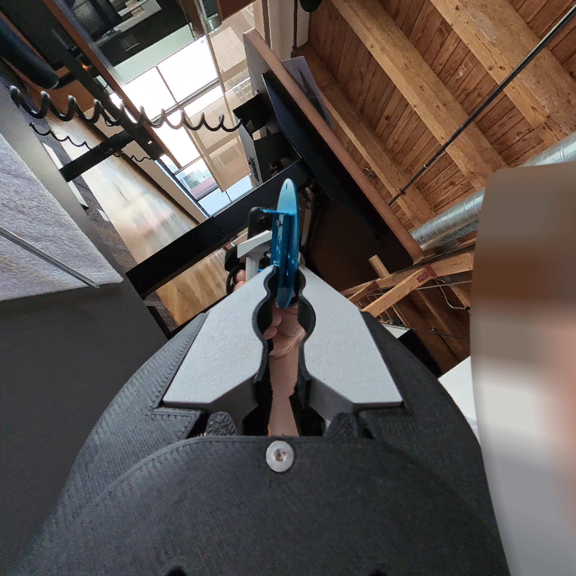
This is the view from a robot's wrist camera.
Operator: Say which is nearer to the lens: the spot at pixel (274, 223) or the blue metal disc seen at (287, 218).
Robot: That's the blue metal disc seen at (287, 218).
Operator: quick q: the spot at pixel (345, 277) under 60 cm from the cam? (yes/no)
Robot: No.
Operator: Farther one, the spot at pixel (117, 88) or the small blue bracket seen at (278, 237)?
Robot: The more distant is the spot at pixel (117, 88).
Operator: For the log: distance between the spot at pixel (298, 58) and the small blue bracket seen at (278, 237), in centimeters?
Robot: Close to 62 cm.
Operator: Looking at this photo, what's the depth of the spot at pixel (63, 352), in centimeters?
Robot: The depth is 15 cm.
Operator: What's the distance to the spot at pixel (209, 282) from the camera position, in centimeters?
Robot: Its depth is about 380 cm.
